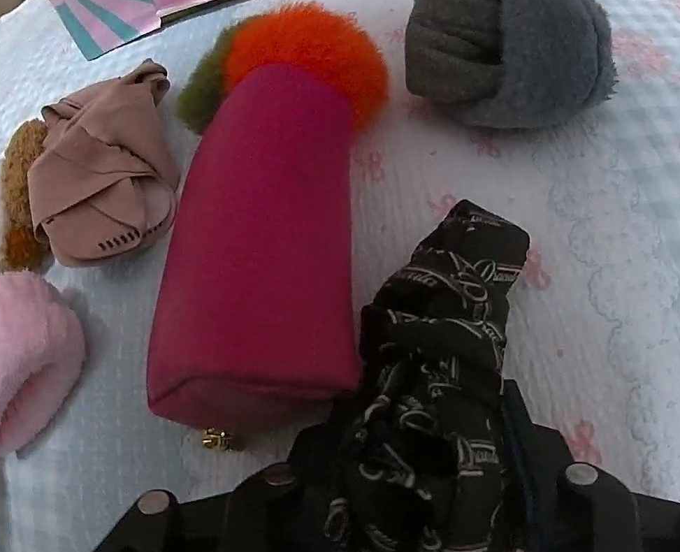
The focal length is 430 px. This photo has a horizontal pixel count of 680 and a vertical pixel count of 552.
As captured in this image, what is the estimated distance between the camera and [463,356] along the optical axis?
0.095m

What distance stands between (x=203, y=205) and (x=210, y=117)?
2.70 inches

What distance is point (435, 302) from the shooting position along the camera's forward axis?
10.6 cm

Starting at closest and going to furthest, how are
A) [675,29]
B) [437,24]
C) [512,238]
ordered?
[512,238], [437,24], [675,29]

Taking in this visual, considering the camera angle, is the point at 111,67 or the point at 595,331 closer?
the point at 595,331

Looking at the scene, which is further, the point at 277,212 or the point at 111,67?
the point at 111,67

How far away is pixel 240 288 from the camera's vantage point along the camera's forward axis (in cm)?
9.5

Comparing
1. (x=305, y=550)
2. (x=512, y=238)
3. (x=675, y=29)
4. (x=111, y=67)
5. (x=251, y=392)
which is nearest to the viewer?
(x=305, y=550)

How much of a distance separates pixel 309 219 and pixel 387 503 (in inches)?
2.73

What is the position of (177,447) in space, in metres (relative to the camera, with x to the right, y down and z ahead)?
(-0.057, 0.056, 0.129)

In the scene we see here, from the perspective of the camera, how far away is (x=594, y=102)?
0.139 metres

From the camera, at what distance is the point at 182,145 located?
19.6 centimetres

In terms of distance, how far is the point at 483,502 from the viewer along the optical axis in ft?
0.230

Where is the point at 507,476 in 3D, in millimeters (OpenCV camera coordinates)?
(33, 42, 77)

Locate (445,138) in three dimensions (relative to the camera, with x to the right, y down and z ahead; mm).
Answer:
(41, -57, 164)

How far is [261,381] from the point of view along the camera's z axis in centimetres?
9.0

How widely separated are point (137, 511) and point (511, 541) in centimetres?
7.6

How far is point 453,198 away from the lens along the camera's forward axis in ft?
0.494

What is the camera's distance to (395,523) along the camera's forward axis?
0.076 m

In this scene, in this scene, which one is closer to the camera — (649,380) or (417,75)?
(649,380)

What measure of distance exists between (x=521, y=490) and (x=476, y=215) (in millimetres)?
78

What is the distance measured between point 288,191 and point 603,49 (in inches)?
5.20

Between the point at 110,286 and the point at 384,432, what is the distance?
13.9 cm
